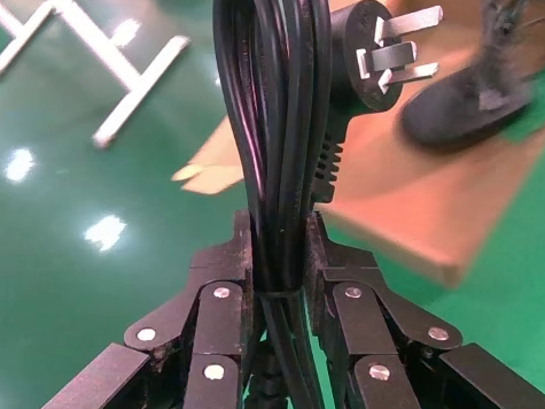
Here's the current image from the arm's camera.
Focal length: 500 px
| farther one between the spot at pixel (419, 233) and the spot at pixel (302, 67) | The spot at pixel (419, 233). |
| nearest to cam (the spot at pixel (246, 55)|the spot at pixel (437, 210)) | The spot at pixel (246, 55). |
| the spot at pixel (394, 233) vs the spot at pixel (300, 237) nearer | The spot at pixel (300, 237). |
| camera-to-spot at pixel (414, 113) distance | 45.5 centimetres. |
